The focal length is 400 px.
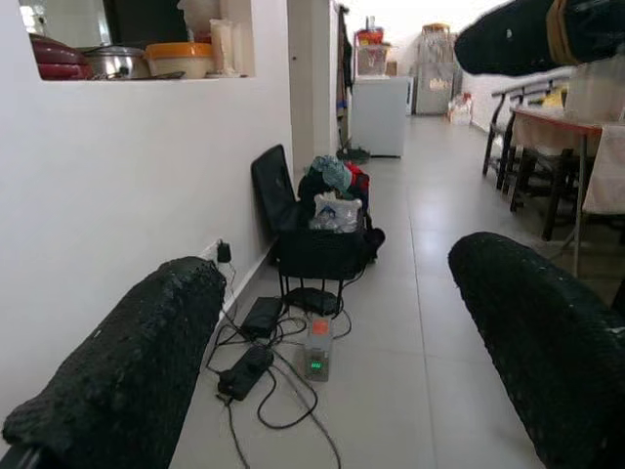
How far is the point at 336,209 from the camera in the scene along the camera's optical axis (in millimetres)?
1685

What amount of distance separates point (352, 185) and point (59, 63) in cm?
122.5

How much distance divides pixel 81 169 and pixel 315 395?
2.444 ft

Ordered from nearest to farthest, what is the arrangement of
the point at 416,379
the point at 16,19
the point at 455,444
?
the point at 16,19 → the point at 455,444 → the point at 416,379

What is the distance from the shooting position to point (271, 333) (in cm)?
123.8

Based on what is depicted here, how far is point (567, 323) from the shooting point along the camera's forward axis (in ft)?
0.21

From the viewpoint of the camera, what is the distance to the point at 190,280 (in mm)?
86

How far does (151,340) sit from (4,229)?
1.957 ft

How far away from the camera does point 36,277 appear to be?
1.879ft

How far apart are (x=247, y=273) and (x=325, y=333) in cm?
44.6

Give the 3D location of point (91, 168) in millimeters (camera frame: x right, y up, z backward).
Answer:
(-380, 110, -661)

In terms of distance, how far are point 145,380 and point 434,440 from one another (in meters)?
0.98

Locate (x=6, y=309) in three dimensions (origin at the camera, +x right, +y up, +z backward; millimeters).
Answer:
(-419, -100, -531)

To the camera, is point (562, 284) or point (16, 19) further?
point (16, 19)

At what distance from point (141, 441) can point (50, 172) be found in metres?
0.65

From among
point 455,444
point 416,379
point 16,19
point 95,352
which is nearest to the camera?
point 95,352

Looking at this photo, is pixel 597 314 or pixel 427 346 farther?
pixel 427 346

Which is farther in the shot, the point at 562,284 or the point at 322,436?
the point at 322,436

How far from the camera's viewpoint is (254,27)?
133.1 centimetres

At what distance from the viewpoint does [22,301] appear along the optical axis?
0.55 metres

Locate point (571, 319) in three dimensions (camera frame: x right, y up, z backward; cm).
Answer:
(4.1, -1.4, -6.5)

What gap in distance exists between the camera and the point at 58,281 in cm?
61.0

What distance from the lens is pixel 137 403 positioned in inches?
2.42
